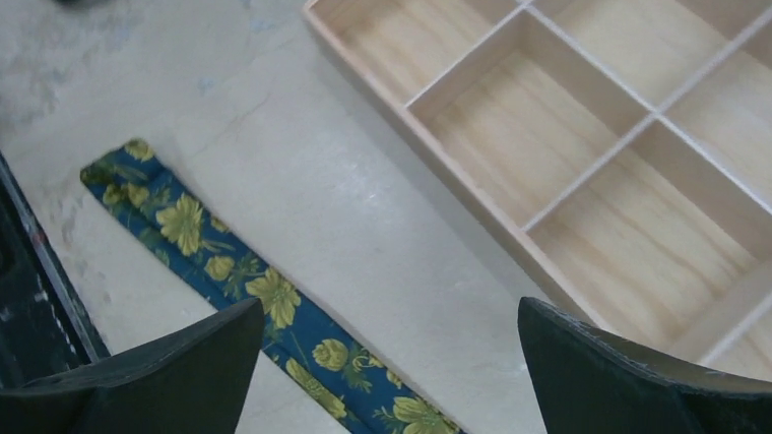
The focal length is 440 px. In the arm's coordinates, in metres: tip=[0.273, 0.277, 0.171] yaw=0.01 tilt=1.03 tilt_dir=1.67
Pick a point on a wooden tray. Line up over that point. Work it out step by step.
Wooden tray: pixel (464, 191)
Spot straight below the gripper: (423, 315)
Error right in the image ≈ 0.032 m
Error up in the image ≈ 0.076 m
Image right, in the arm's axes = (cos(yaw), sin(yaw)) = (cos(0.01), sin(0.01)) = (1.000, 0.010)
Image up, in the arm's axes = (-sin(yaw), cos(yaw)) = (-0.010, 1.000)
Move = error right × image right + error up × image up = 0.032 × (1.000, 0.010) + 0.076 × (-0.010, 1.000) = (0.031, 0.076) m
New position = tip + move = (0.273, 0.277) + (0.031, 0.076) = (0.304, 0.353) m
Distance to move = √(0.031² + 0.076²) = 0.082 m
Already lined up (within 0.02 m)? 0.082 ≥ 0.02, so no
